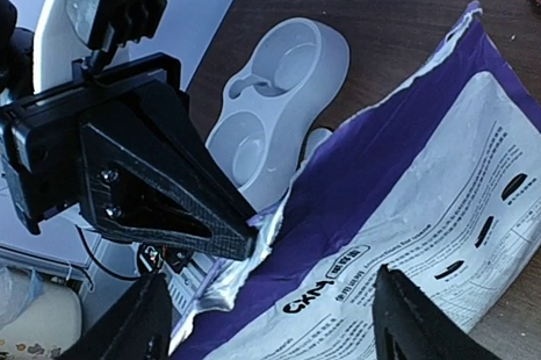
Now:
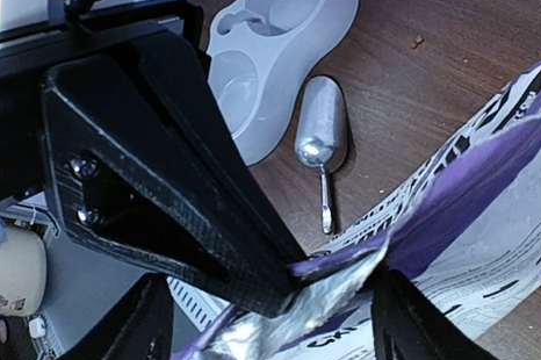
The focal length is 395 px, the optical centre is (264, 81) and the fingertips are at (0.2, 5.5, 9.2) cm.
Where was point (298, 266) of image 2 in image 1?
[252, 219]
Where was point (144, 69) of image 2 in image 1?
[144, 107]
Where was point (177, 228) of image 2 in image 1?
[174, 210]
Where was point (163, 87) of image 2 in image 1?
[159, 121]
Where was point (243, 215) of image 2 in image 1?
[215, 192]
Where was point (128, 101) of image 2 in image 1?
[137, 128]
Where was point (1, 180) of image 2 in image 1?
[50, 193]
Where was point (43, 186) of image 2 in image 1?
[78, 197]
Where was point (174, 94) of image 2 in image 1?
[166, 125]
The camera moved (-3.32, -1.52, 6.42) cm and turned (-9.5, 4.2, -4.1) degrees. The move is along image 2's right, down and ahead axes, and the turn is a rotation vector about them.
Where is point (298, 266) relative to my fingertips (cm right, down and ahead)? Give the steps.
In image 1: (252, 219)
Lens distortion: large, but it has little effect on this depth
Corrected for the turn = (252, 219) rotated by (9.5, -4.2, 4.1) degrees = (217, 147)
Parallax in y = 147 - 266 = -119 px
Pixels from centre = 147 - 81 = 66 px
Depth = (focal length * move down - pixels from centre * move ahead) / parallax = (395 * (-1.52) - 66 * 6.42) / (-119) = (-600.4 - 423.72) / (-119) = -1024.12 / (-119) = 8.6 cm
Right of the camera ≈ 0.8 cm
Down from the camera ≈ 4.3 cm
Offset = (right, down, depth) - fingertips = (0.8, 4.3, 8.6) - (0.2, 5.5, 9.2) = (0.6, -1.2, -0.6) cm
Is that point where the fingertips would close? maybe
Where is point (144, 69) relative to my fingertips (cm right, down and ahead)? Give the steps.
In image 1: (144, 107)
Lens distortion: too large to triangulate
Estimated depth ≈ 10.3 cm
Right of the camera = (x - centre x) * depth / focal length = (144 - 264) * 10.3 / 395 = -3.1 cm
Down from the camera = (y - centre y) * depth / focal length = (69 - 81) * 10.3 / 395 = -0.3 cm
Offset = (right, down, depth) - fingertips = (-3.1, -0.3, 10.3) - (0.2, 5.5, 9.2) = (-3.3, -5.8, 1.1) cm
Is that point where the fingertips would close? no
